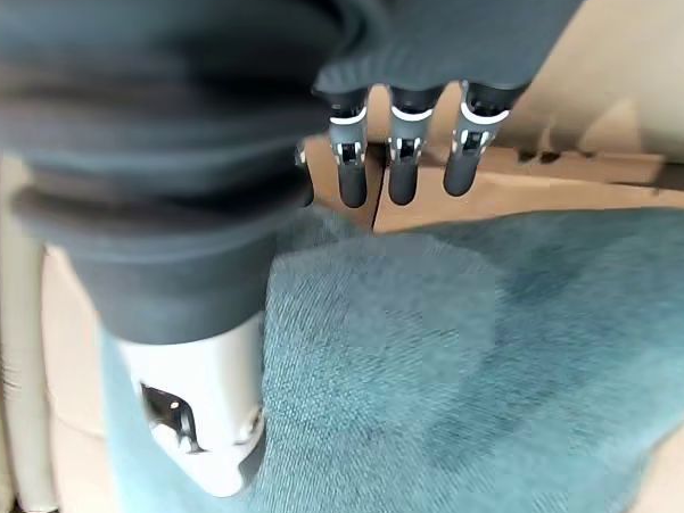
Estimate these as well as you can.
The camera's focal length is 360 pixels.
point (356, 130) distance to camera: 6.0 inches
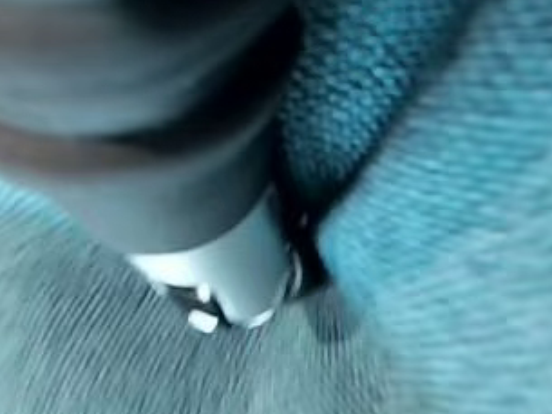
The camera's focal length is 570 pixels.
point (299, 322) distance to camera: 4.5 inches
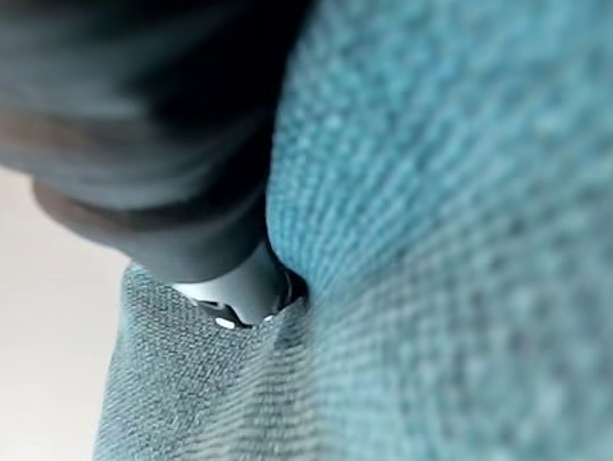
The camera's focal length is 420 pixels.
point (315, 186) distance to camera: 2.7 inches
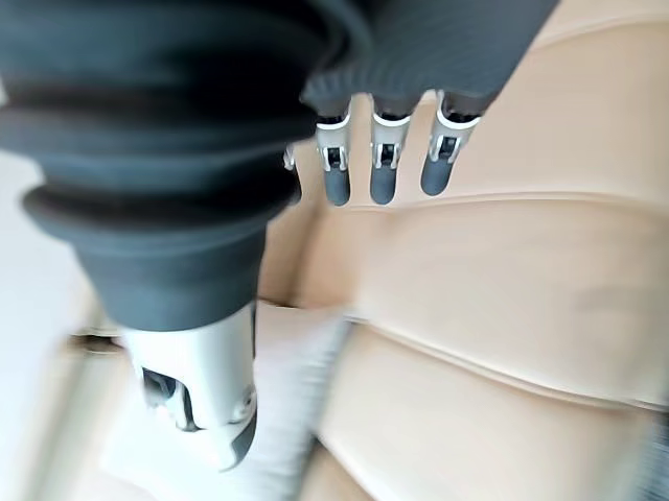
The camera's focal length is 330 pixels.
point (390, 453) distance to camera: 15.5 inches
